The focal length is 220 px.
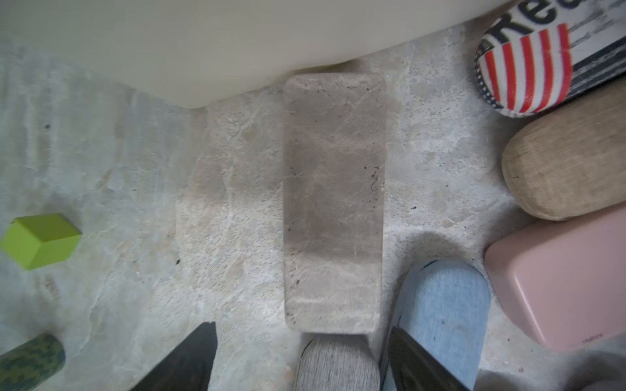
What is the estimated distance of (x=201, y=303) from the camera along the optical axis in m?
0.194

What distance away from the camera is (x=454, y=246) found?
0.165 meters

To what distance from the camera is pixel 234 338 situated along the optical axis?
0.194 meters

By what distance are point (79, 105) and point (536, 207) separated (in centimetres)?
35.1

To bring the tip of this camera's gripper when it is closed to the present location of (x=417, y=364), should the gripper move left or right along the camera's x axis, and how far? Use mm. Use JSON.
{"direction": "right", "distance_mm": 38}

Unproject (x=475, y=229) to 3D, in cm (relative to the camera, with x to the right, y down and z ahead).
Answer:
(12.7, 1.7, 16.2)

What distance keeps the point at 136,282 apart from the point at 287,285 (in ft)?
0.491

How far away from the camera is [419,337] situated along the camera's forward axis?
0.146 metres

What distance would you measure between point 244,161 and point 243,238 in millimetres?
59

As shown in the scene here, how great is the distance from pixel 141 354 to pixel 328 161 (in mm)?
242

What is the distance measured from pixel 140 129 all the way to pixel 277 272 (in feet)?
0.530

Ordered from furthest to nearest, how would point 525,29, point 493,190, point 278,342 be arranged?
point 278,342, point 493,190, point 525,29

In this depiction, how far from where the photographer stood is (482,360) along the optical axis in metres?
0.171

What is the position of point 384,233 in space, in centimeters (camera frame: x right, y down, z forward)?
(6.3, 2.1, 17.2)

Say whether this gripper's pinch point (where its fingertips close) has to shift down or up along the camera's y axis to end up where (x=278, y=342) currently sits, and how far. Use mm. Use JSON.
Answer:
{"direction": "down", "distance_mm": 61}

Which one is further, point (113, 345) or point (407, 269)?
point (113, 345)

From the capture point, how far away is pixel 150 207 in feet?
0.624

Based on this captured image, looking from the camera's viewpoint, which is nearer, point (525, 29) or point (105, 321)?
point (525, 29)

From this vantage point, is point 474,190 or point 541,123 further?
point 474,190

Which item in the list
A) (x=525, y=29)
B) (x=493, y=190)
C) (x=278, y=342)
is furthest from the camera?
(x=278, y=342)

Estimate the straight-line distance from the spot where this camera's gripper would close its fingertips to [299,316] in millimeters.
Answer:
63

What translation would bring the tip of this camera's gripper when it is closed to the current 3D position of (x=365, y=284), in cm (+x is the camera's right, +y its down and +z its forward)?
(4.2, 0.0, 5.4)

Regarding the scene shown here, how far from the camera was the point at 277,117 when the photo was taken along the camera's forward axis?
17.1cm

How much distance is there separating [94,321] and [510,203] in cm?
36.9

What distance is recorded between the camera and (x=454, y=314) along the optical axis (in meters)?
0.140

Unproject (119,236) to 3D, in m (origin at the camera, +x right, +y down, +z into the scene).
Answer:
(-0.166, 0.026, 0.197)

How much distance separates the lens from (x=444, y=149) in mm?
159
